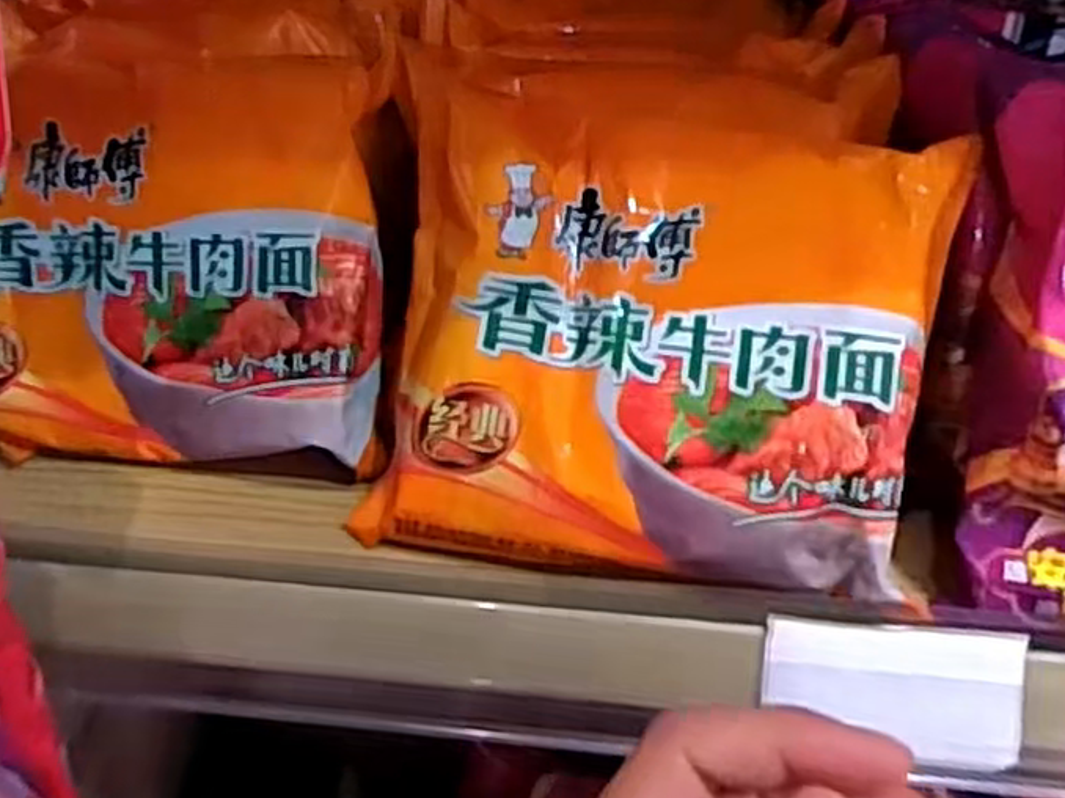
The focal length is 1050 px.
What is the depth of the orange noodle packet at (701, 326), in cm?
32.5
